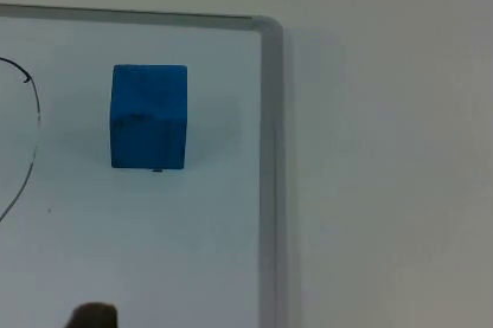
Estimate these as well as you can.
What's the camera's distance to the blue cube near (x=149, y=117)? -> Around 45 centimetres.
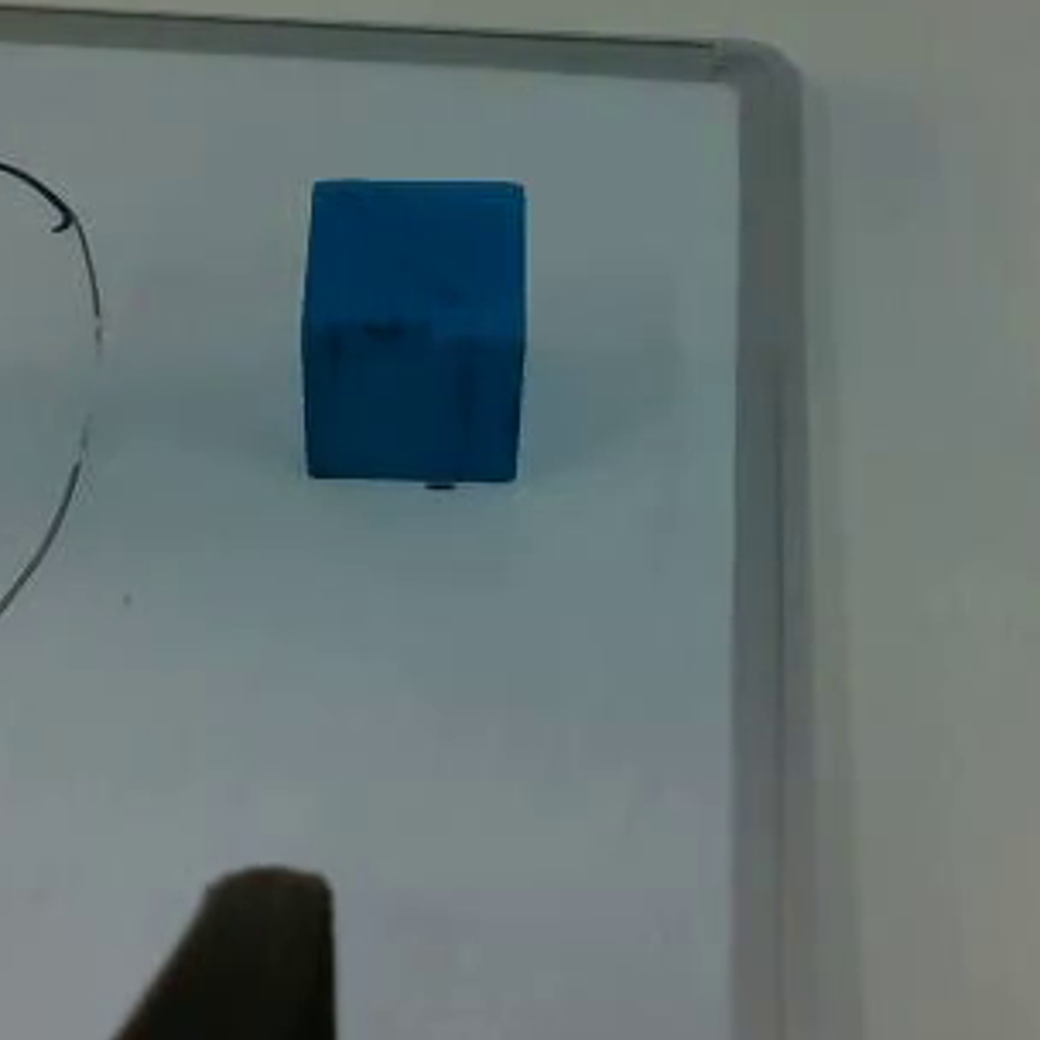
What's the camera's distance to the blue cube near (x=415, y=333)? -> Around 45 centimetres.
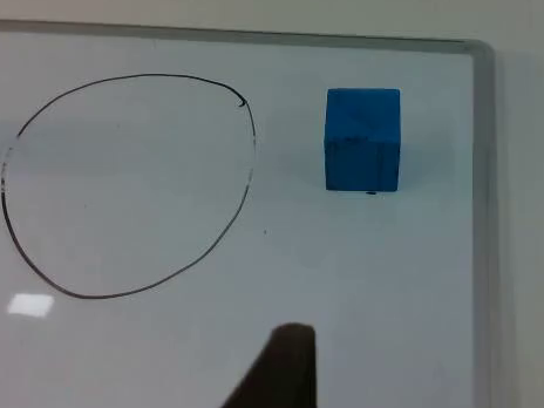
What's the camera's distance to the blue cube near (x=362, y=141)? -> Around 45 centimetres.
